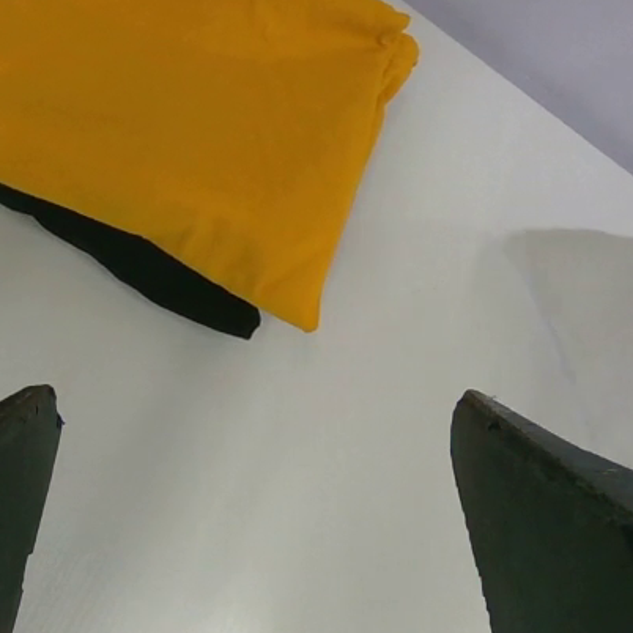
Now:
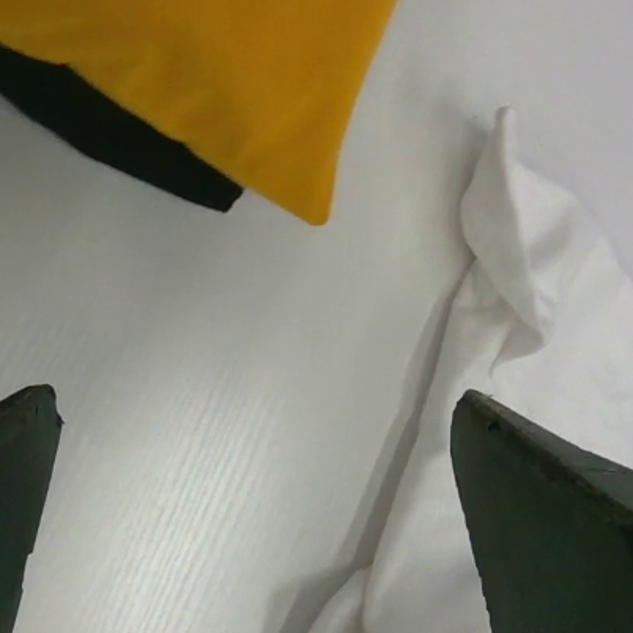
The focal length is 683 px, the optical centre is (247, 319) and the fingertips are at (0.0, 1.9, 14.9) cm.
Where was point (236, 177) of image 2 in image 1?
[255, 302]
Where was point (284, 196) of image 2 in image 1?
[286, 312]
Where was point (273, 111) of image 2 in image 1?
[278, 258]
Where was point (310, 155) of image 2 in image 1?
[304, 281]
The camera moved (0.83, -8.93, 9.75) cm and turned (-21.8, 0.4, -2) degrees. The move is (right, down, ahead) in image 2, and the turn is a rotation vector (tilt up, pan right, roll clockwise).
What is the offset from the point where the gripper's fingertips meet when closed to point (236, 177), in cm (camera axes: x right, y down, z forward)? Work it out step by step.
Match in image 1: (255, 302)
Lens distortion: small
Corrected for the turn = (255, 302) rotated by (21.8, -0.4, 2) degrees = (256, 26)
Shift in y = 26 − 177 = -151 px
Pixels from centre = 26 − 319 = -293 px
Depth = (focal length × move down − pixels from centre × move ahead) ÷ shift = (683 × (-8.93) − (-293) × 9.75) ÷ (-151) = (-6099.19 − (-2856.75)) ÷ (-151) = -3242.44 ÷ (-151) = 21.5 cm
Right of the camera = (x − centre x) × depth ÷ focal length = (236 − 247) × 21.5 ÷ 683 = -0.3 cm
Down from the camera = (y − centre y) × depth ÷ focal length = (177 − 319) × 21.5 ÷ 683 = -4.5 cm
From the fingertips = (right, down, depth) − fingertips = (-0.3, -4.5, 21.5) − (0.0, 1.9, 14.9) = (-0.3, -6.4, 6.6) cm
If I closed now, would that point be between the fingertips? no
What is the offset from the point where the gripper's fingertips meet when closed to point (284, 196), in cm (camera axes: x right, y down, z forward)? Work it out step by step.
Match in image 1: (286, 312)
Lens distortion: small
Corrected for the turn = (286, 312) rotated by (21.8, -0.4, 2) degrees = (289, 39)
Shift in y = 39 − 196 = -157 px
Pixels from centre = 39 − 319 = -280 px
Depth = (focal length × move down − pixels from centre × move ahead) ÷ shift = (683 × (-8.93) − (-280) × 9.75) ÷ (-157) = (-6099.19 − (-2730)) ÷ (-157) = -3369.19 ÷ (-157) = 21.5 cm
Right of the camera = (x − centre x) × depth ÷ focal length = (284 − 247) × 21.5 ÷ 683 = 1.2 cm
Down from the camera = (y − centre y) × depth ÷ focal length = (196 − 319) × 21.5 ÷ 683 = -3.9 cm
From the fingertips = (right, down, depth) − fingertips = (1.2, -3.9, 21.5) − (0.0, 1.9, 14.9) = (1.2, -5.8, 6.6) cm
If I closed now, would that point be between the fingertips? no
